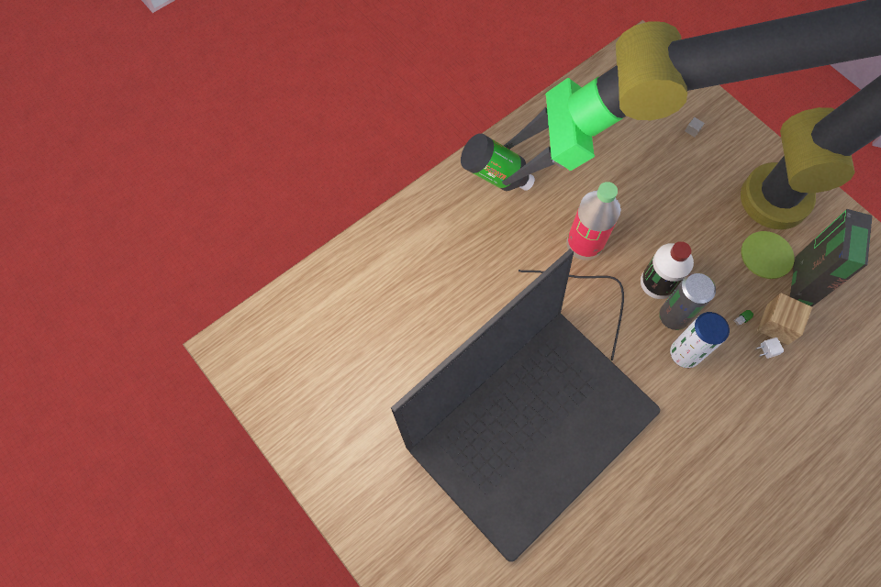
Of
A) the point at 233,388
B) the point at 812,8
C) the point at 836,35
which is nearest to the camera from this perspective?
the point at 836,35

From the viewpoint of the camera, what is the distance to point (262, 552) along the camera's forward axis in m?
1.972

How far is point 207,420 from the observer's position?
210.5 centimetres

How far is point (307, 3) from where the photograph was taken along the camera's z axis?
268.8 centimetres

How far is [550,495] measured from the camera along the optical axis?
3.755ft

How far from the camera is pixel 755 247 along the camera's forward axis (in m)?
1.319

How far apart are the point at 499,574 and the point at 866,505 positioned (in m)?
0.588

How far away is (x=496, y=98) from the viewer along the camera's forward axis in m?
2.536

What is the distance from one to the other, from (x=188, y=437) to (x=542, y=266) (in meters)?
1.272

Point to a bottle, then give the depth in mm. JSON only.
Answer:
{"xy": [594, 222], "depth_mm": 1188}

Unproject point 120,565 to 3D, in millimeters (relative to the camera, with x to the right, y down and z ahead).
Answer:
(-850, 723, 1956)

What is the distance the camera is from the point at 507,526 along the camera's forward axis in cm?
112.6

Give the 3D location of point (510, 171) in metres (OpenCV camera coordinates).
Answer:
(0.120, -0.209, 1.257)

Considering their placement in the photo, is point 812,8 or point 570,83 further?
point 812,8

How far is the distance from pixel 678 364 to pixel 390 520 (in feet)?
1.764

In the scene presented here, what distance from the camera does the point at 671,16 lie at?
2682mm

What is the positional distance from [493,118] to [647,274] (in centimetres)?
138.2

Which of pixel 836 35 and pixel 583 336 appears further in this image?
pixel 583 336
